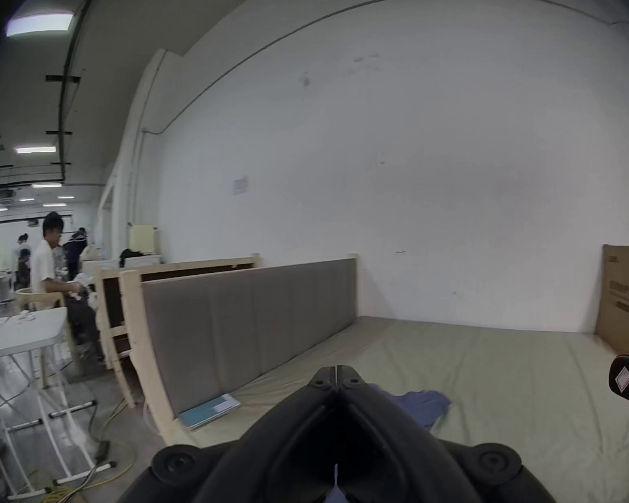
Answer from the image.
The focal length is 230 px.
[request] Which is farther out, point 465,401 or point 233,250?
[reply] point 233,250
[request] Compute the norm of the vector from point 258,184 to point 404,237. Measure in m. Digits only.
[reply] 1.26
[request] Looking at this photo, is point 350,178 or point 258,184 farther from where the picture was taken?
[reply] point 258,184
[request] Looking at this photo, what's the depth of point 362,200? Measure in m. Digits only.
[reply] 1.37
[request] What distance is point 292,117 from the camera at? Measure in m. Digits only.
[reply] 1.68
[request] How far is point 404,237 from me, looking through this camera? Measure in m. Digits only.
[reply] 1.23
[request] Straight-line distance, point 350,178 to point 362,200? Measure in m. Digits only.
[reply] 0.17
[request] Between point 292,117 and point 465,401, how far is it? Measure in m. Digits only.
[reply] 2.03
